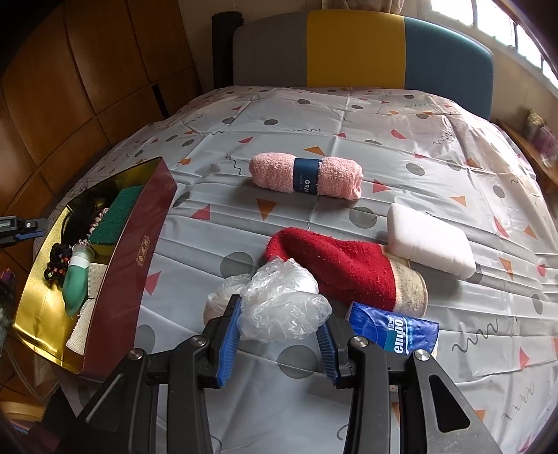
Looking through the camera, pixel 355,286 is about 5.5 inches away.
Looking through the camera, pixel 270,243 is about 7.1 inches away.
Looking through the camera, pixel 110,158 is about 19.5 inches away.
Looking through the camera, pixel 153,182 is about 8.4 inches away.
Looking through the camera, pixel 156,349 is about 5.7 inches away.
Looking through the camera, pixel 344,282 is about 5.6 inches away.
